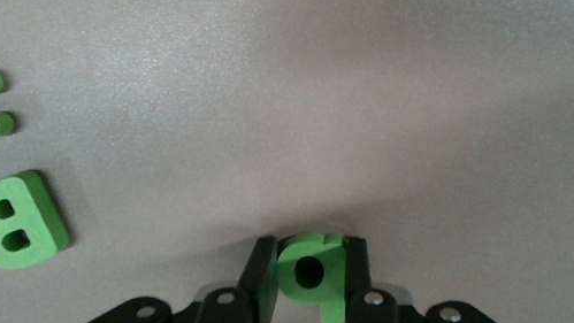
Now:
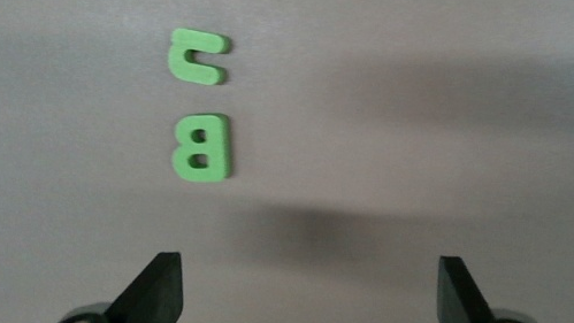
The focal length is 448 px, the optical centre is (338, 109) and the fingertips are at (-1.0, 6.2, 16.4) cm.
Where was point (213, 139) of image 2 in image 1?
[24, 207]
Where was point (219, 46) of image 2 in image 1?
out of view
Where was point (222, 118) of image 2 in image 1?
[27, 177]
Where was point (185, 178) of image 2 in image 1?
[8, 268]
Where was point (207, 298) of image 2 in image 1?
out of view
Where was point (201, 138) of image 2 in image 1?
[8, 210]
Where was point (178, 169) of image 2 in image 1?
out of view
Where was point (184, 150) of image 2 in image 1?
out of view
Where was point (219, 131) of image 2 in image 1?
[27, 195]
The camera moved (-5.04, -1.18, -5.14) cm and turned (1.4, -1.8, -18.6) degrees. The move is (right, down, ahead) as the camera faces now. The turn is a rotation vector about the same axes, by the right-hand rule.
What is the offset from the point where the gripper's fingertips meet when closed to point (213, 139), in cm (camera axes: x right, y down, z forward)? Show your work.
Match in image 1: (24, 207)
Lens distortion: small
With the camera's turn undone = (24, 207) rotated by (-1.4, 1.8, 18.6) degrees = (27, 115)
Disparity in x = 27 - 213 = -186 px
Pixels from centre = 27 - 338 = -311 px
Depth = (focal length * move right - pixels from centre * move ahead) / disparity = (448 * (-5.04) - (-311) * (-5.14)) / (-186) = (-2257.92 - 1598.54) / (-186) = -3856.46 / (-186) = 20.7 cm
Right of the camera = (x - centre x) * depth / focal length = (213 - 338) * 20.7 / 448 = -5.8 cm
Down from the camera = (y - centre y) * depth / focal length = (139 - 109) * 20.7 / 448 = 1.4 cm
From the fingertips = (right, down, depth) - fingertips = (-5.8, 1.4, 20.7) - (-1.0, 6.2, 16.4) = (-4.8, -4.8, 4.3) cm
Between the fingers? no
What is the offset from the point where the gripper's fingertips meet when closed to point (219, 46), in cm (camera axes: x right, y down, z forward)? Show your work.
Match in image 1: out of view, so can't triangulate
Depth ~ 19.9 cm
Right of the camera = (x - centre x) * depth / focal length = (219 - 338) * 19.9 / 448 = -5.3 cm
Down from the camera = (y - centre y) * depth / focal length = (46 - 109) * 19.9 / 448 = -2.8 cm
From the fingertips = (right, down, depth) - fingertips = (-5.3, -2.8, 19.9) - (-1.0, 6.2, 16.4) = (-4.3, -9.0, 3.5) cm
Between the fingers? no
